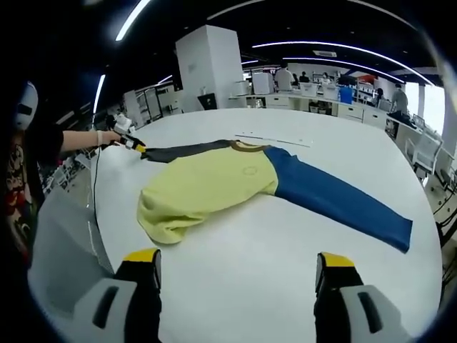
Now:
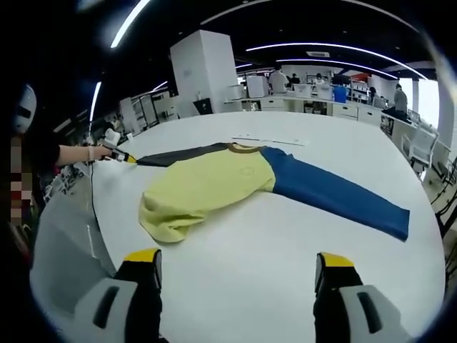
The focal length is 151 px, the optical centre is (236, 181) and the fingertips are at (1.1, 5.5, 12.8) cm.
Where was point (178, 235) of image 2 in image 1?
[175, 236]
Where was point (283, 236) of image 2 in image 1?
[284, 242]
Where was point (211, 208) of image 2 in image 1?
[210, 210]
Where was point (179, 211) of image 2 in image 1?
[177, 211]
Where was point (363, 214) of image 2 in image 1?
[365, 223]
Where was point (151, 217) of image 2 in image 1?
[149, 216]
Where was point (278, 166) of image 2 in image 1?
[282, 168]
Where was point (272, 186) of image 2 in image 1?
[274, 189]
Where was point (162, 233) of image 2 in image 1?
[159, 233]
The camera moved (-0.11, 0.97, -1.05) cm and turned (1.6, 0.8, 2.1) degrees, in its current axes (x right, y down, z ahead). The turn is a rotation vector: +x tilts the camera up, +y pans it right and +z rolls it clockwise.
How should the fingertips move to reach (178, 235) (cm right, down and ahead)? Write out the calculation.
Match in image 1: (175, 236)
Lens distortion: too large to triangulate
Estimated depth ≈ 22.1 cm
Right of the camera ≈ -9.5 cm
Down from the camera ≈ 8.8 cm
Offset = (right, down, depth) - fingertips = (-9.5, 8.8, 22.1) - (1.1, 5.5, 12.8) = (-10.6, 3.3, 9.3) cm
If I closed now, would that point be between the fingertips? no
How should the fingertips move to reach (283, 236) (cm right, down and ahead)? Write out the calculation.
Match in image 1: (284, 242)
Lens distortion: small
Without the rotation = (284, 242) rotated by (-1.6, -0.8, -2.1) degrees = (285, 245)
Shift in y = 245 - 236 = 9 px, too small to triangulate
Estimated depth ≈ 20.7 cm
Right of the camera ≈ 7.1 cm
Down from the camera ≈ 8.2 cm
Offset = (right, down, depth) - fingertips = (7.1, 8.2, 20.7) - (1.1, 5.5, 12.8) = (6.0, 2.7, 7.9) cm
If I closed now, would that point be between the fingertips? no
